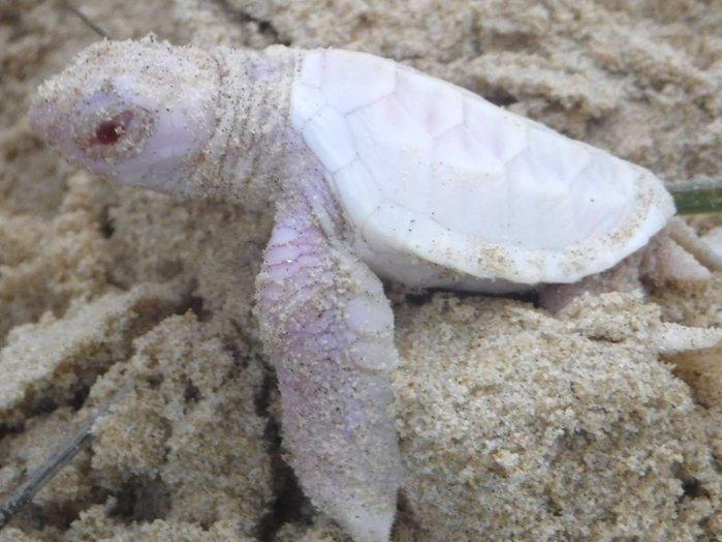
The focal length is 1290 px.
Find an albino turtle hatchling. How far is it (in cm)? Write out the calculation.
Location: (361, 218)
Opposite edges: (40, 89), (701, 275)
Apparent size = √((701 − 40)² + (275 − 89)²) = 687 px
Physical size ≈ 7.9 cm
Depth = focal length × physical size ÷ apparent size = 1290 × 7.9 ÷ 687 = 14.8 cm
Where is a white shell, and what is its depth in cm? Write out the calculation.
Location: (465, 177)
Opposite edges: (291, 112), (641, 245)
Apparent size = √((641 − 291)² + (245 − 112)²) = 374 px
Physical size ≈ 4.3 cm
Depth = focal length × physical size ÷ apparent size = 1290 × 4.3 ÷ 374 = 14.8 cm
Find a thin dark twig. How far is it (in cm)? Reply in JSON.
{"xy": [24, 491], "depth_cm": 15.0}
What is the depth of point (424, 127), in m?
0.149
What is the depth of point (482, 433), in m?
0.135
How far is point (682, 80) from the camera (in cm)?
17.4
